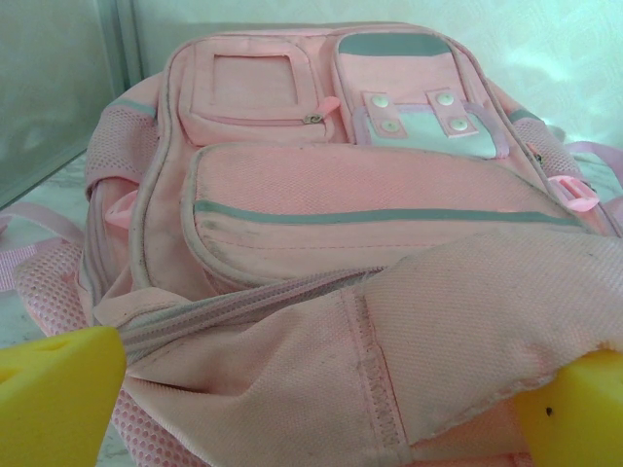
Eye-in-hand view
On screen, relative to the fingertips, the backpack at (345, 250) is higher.
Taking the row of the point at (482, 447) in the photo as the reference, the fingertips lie above it.
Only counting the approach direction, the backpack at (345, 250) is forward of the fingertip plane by 9 cm.
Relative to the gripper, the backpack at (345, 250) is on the right.
